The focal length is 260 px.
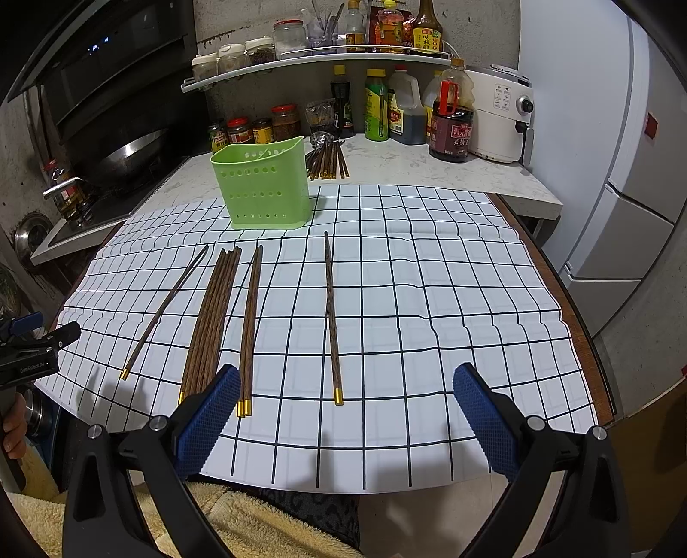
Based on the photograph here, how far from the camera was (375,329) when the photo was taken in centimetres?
28.4

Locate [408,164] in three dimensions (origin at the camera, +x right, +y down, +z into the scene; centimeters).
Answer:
(15.3, -32.2, 59.1)

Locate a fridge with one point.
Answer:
(636, 193)

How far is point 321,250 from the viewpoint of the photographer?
37.6 centimetres

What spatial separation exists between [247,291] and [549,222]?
76.6cm

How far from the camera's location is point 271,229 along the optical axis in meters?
0.42

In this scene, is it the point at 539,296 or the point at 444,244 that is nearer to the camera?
the point at 539,296

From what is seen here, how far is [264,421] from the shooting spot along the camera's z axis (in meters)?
0.22

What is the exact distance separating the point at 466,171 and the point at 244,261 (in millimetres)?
570

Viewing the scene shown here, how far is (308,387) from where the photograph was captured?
0.24 metres

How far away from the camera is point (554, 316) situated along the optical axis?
27.8cm

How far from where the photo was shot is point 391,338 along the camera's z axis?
0.900ft

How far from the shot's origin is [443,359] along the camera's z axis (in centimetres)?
25.3

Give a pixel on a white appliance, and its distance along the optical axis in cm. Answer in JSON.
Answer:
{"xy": [503, 116], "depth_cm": 50.9}

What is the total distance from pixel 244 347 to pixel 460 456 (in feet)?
0.81

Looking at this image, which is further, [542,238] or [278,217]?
[542,238]

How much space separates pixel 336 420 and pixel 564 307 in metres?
0.35

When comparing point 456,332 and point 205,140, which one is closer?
point 456,332

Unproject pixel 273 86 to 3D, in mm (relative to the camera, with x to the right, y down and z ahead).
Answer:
(-240, -674, 641)
